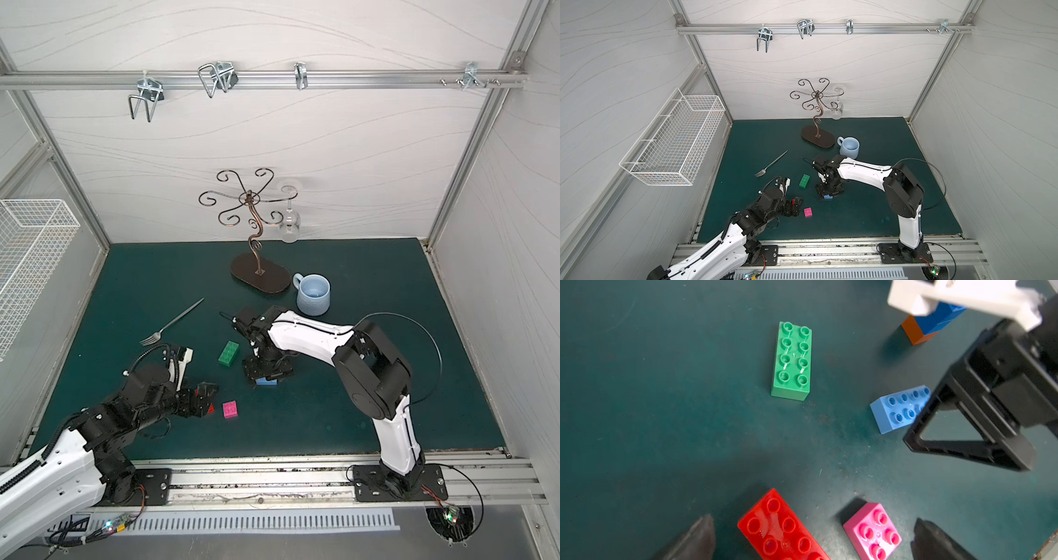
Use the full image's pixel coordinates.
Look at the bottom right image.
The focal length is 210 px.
1. do i go right to grab the pink brick at (873, 534)? True or false?
true
2. Is the orange-and-blue stem at (929, 323) further left than the gripper is? True or false?
false
3. remaining fingertip advance to the orange-and-blue stem at (929, 323)?
Around 19.5 centimetres forward.
4. Does the direction the gripper faces take it within 2 centimetres of the red brick at (784, 544)? True or false?
false
5. From the tips of the fingers, how far forward along the approach axis is the red brick at (784, 544)?
Roughly 2.5 centimetres ahead of the tips.
6. How far up or down in the gripper frame must the TCP shift to be aligned with the orange-and-blue stem at (929, 323)?
Roughly 6.7 centimetres up.
